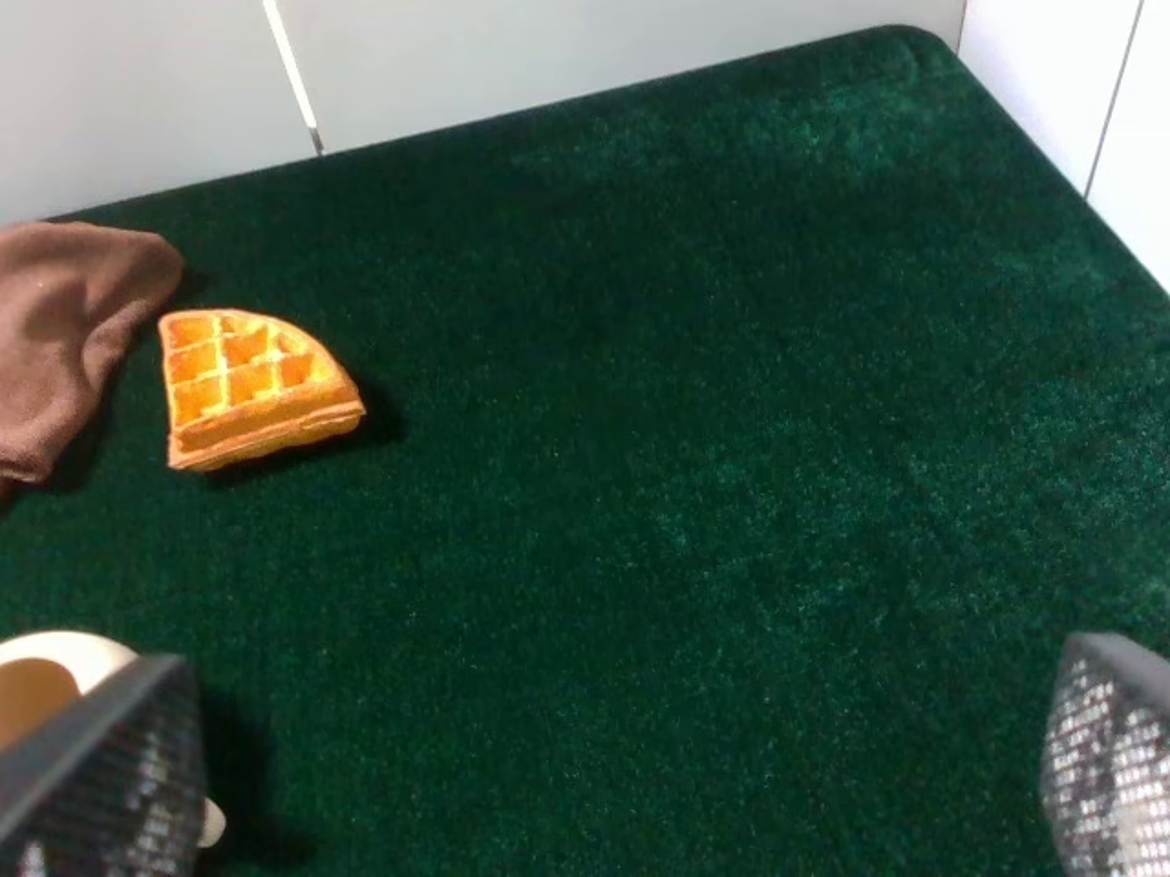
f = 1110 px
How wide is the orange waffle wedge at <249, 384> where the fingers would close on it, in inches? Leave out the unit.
3.2
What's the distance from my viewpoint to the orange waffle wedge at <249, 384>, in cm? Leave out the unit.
49.3
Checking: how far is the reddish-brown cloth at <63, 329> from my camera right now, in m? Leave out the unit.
0.543
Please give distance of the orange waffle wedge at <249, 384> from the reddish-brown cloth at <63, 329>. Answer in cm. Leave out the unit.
11.9
